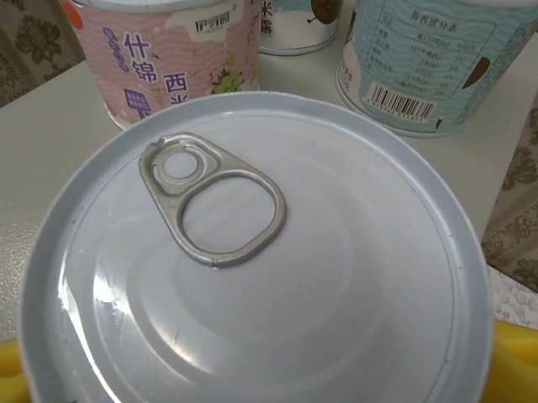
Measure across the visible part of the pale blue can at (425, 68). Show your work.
True size ≈ 7.2 cm
Edge pixels: (339, 68), (508, 68)
Size in pixels = 508 - 339 = 169 px
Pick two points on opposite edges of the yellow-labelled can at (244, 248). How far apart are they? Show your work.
True size ≈ 12.4 cm
Edge pixels: (34, 248), (480, 248)
Size in pixels = 480 - 34 = 446 px
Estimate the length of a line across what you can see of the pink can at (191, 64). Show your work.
True size ≈ 6.7 cm
Edge pixels: (87, 64), (258, 64)
Size in pixels = 258 - 87 = 171 px
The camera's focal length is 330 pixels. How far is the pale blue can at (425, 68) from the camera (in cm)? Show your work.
Distance from the camera = focal length · true size / size in pixels = 330 · 7.2 / 169 = 14.1 cm
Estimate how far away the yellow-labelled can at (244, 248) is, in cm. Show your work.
Distance from the camera = focal length · true size / size in pixels = 330 · 12.4 / 446 = 9.2 cm
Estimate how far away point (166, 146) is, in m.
0.12
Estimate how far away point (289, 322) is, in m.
0.09
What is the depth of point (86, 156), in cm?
14.1
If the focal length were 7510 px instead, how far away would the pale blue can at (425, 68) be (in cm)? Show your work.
Distance from the camera = focal length · true size / size in pixels = 7510 · 7.2 / 169 = 320.0 cm
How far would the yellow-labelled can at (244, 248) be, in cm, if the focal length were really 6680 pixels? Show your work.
Distance from the camera = focal length · true size / size in pixels = 6680 · 12.4 / 446 = 185.7 cm
